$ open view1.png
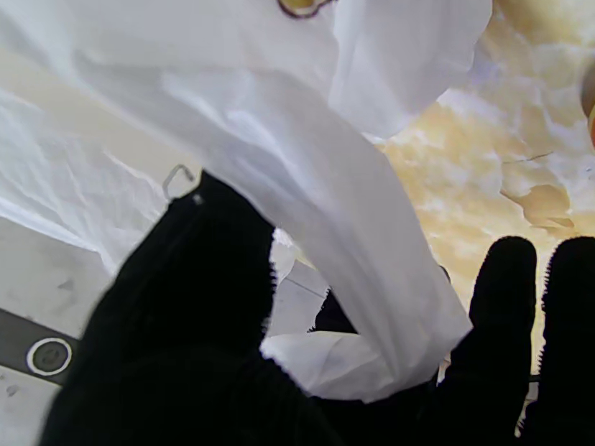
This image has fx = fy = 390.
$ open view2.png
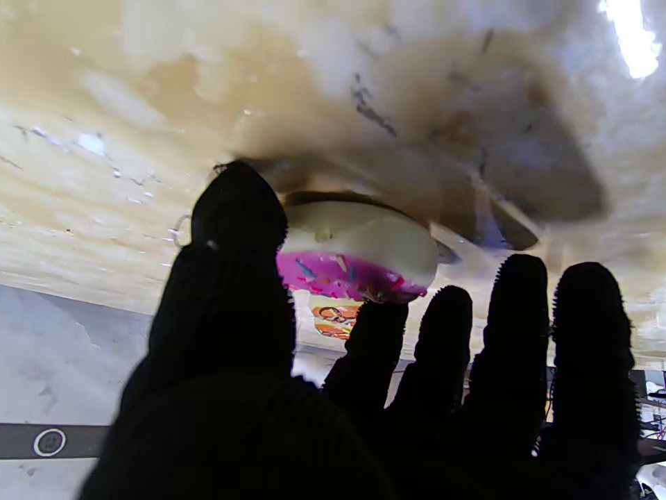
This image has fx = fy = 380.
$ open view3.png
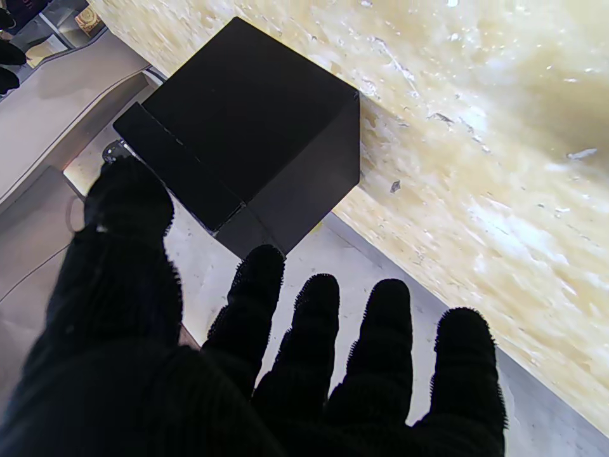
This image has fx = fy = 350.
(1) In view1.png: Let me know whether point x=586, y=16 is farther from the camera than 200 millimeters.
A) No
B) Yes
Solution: A
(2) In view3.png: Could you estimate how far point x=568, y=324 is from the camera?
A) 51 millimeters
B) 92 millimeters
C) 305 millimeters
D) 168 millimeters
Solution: C
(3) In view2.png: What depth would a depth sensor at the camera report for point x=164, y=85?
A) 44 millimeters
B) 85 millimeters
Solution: B
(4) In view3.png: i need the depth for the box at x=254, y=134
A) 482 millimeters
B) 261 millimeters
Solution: B
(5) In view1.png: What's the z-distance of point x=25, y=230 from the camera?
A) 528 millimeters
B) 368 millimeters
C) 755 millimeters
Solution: B
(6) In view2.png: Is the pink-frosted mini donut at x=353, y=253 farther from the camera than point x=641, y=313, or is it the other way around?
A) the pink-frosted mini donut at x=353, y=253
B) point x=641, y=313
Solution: B
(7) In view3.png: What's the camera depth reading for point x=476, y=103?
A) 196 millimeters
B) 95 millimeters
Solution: A
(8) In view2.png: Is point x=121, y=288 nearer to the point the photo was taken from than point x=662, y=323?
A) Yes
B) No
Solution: B
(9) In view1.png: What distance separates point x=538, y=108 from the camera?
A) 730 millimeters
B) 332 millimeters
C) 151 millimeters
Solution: C
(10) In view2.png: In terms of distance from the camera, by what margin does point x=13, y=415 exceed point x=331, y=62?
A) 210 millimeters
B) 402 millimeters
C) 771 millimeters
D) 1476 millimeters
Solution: B
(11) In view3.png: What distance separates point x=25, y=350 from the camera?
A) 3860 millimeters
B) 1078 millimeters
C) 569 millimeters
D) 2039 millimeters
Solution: C
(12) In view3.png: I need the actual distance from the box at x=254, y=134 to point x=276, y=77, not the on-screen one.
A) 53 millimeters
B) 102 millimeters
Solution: A
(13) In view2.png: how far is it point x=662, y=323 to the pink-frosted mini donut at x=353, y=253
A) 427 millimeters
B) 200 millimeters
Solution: B
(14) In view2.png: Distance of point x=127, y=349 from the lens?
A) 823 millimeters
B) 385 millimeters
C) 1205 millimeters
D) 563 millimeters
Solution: D
